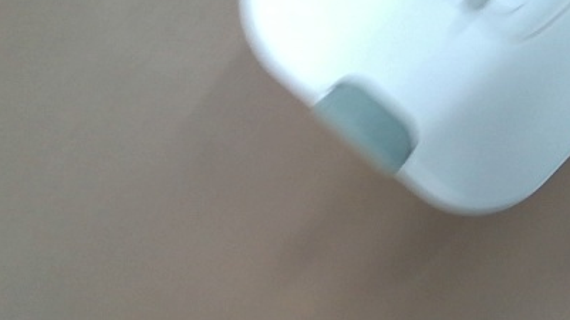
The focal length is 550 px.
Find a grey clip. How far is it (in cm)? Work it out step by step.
Pixel: (367, 123)
Edge pixels: (329, 92), (407, 157)
Apparent size = √((407 - 329)² + (157 - 92)²) = 102 px
Actual size ≈ 6.2 cm
Distance from the camera = focal length × actual size / apparent size = 550 × 6.2 / 102 = 33.4 cm
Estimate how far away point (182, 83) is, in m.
0.460
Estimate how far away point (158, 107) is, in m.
0.461
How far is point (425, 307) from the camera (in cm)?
53.6
